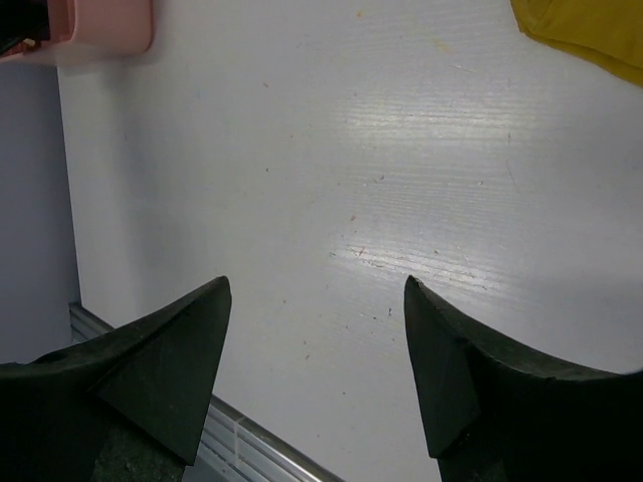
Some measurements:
How much distance separates the camera from the point at (x=476, y=397)?
A) 25.3cm B) 7.2cm C) 13.5cm

B) 7.2cm

Is the point at (x=332, y=82) less than 76cm out from the lens?
A) Yes B) No

A) Yes

How far back from the lens is the point at (x=155, y=161)?
A) 49.3cm B) 94.8cm C) 25.6cm D) 182.2cm

A) 49.3cm

Does the point at (x=276, y=286) appear closer to the camera than the point at (x=17, y=330) in this picture?
A) Yes B) No

A) Yes

